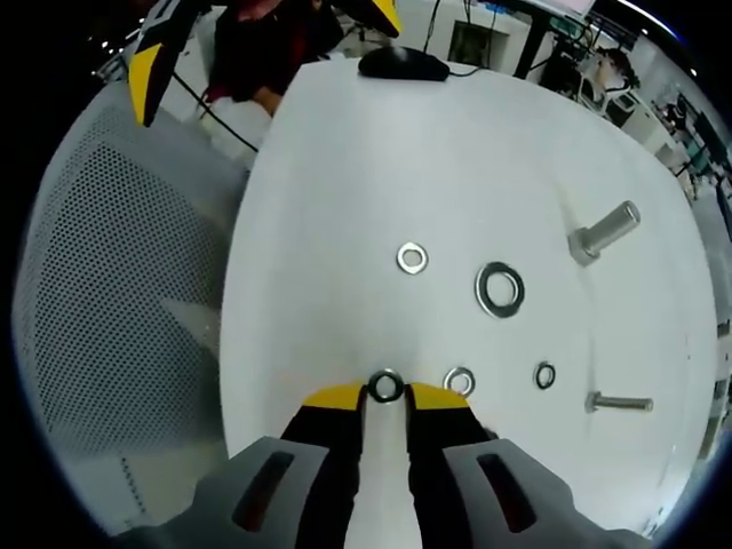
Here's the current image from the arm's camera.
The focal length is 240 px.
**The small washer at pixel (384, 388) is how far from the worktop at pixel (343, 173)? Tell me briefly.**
About 0.145 m.

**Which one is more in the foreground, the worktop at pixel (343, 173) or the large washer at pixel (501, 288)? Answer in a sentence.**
The large washer is closest.

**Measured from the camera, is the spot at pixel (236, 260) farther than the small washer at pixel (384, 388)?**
Yes

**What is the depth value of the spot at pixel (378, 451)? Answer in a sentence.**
That's 0.110 m.

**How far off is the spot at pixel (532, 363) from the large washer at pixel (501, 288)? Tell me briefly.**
Around 0.052 m.

